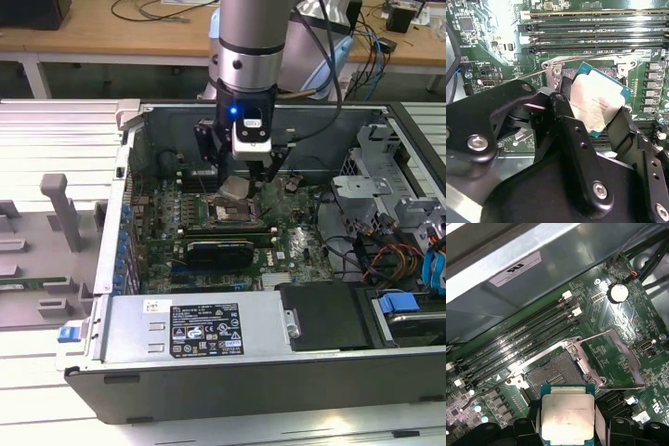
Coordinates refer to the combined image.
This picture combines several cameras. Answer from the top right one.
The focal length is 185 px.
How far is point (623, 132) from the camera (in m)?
0.131
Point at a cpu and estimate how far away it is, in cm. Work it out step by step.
Location: (597, 105)
Opposite edges: (571, 88), (615, 114)
Size in the image = sqrt((615 - 571)^2 + (114 - 88)^2) = 51 px
Real size ≈ 4.1 cm
Depth = focal length * real size / size in the image = 185 * 4.1 / 51 = 14.9 cm
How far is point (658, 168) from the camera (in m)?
0.092
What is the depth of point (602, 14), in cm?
17.8
